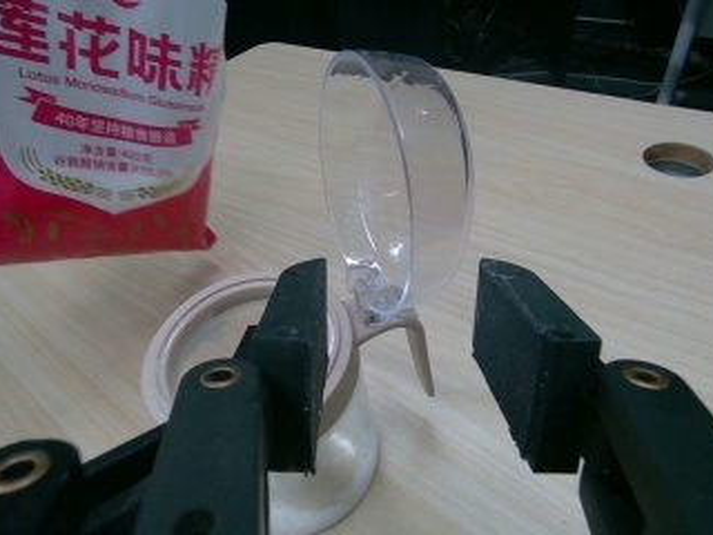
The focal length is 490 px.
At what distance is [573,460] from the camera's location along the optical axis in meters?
0.078

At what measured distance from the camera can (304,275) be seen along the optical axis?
0.311 feet

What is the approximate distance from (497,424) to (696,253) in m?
0.180

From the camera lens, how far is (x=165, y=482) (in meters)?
0.050

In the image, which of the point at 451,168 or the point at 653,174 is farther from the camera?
the point at 653,174

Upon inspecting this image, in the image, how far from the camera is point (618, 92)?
1.652m

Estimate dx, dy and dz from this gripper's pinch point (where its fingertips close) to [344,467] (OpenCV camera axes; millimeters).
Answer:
(-15, 82, 102)

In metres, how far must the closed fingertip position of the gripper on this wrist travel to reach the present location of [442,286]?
0.025

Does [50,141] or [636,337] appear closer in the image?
[50,141]

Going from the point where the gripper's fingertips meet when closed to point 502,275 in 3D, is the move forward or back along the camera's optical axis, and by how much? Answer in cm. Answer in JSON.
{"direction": "back", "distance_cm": 1.7}

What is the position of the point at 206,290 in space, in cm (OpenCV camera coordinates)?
(-6.3, 1.0, 20.2)

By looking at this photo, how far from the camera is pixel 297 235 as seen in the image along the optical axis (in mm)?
368

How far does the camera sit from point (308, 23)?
1531 mm

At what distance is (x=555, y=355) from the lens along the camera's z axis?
0.239 feet

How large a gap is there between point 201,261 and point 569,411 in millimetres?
323

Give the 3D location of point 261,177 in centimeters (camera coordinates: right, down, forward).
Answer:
(-8.4, -8.0, 43.3)

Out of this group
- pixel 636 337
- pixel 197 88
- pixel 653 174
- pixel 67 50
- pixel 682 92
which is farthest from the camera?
pixel 682 92

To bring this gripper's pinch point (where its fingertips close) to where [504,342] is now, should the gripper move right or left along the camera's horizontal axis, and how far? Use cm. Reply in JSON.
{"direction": "right", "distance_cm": 1.7}

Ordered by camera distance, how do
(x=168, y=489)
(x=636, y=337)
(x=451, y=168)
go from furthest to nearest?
(x=636, y=337), (x=451, y=168), (x=168, y=489)

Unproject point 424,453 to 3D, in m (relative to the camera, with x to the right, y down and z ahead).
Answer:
(0.033, 0.091, 0.235)

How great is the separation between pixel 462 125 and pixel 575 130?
13.83 inches

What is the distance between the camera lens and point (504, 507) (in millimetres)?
213

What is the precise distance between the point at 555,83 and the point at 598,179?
1412 millimetres

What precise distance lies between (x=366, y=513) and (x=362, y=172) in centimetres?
15.2

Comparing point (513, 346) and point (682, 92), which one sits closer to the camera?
point (513, 346)

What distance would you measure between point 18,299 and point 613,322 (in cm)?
40.7

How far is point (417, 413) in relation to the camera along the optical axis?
25.1 centimetres
